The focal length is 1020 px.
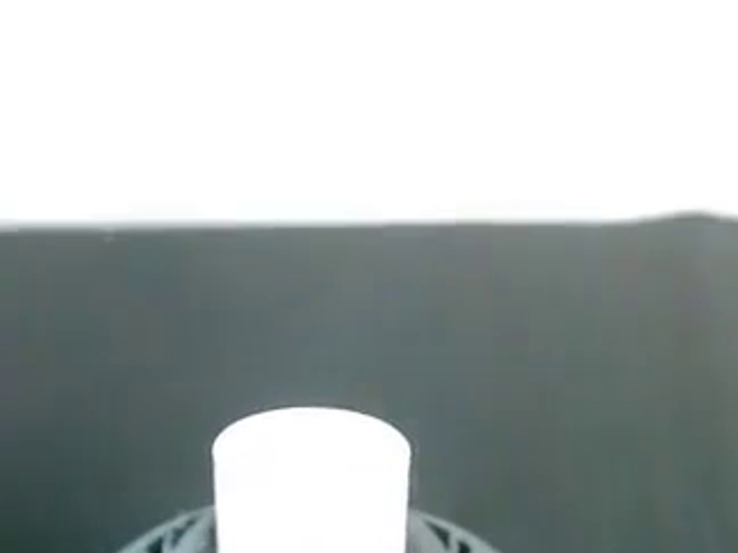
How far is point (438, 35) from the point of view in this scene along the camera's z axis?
47.3 cm

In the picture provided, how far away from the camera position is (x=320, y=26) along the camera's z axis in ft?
1.543

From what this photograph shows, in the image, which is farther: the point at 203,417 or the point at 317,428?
the point at 203,417

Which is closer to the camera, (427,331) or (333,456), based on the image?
(333,456)

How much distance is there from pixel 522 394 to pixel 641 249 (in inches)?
4.22

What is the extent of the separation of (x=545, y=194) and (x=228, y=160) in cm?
16.0

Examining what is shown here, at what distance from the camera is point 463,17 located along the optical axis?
467 mm

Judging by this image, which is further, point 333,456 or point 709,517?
point 709,517

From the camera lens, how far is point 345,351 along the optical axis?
0.458 m

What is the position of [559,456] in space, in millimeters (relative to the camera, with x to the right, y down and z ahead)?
(78, 73, 414)

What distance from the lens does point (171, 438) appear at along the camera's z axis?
42.9 centimetres

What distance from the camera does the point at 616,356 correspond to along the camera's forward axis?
450 millimetres

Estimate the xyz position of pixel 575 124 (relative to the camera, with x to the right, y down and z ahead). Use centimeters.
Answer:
(9.9, -7.3, 50.5)

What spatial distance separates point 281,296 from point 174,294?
51mm

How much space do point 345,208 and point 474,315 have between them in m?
0.097

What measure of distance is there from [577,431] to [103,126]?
26.8 cm

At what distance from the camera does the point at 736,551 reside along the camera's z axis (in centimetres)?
38.1

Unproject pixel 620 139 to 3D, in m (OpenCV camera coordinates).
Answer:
(0.123, -0.066, 0.511)

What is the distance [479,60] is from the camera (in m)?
0.483

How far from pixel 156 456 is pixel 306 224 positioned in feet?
0.495

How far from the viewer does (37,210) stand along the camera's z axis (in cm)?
53.2
